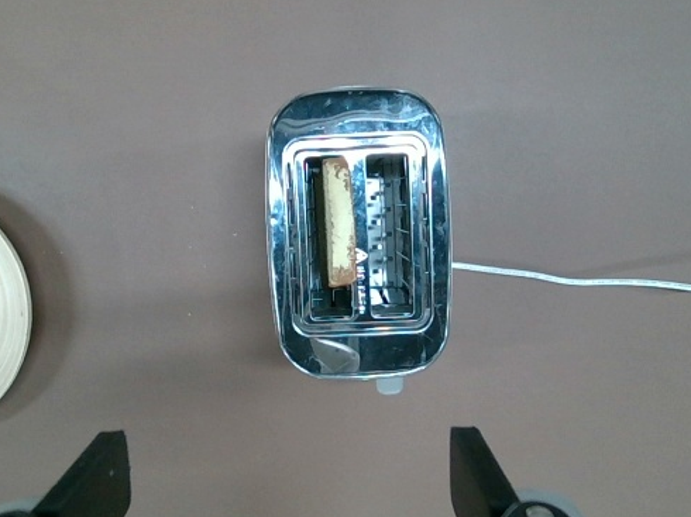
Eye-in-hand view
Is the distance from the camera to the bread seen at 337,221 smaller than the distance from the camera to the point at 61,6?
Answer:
Yes.
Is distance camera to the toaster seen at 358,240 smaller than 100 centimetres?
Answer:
Yes.
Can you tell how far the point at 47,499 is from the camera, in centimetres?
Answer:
11.6 centimetres.
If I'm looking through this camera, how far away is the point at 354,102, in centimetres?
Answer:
44.8 centimetres.
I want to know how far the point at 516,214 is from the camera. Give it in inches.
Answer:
25.2 inches.
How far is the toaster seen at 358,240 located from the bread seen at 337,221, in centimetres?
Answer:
3.1 centimetres.
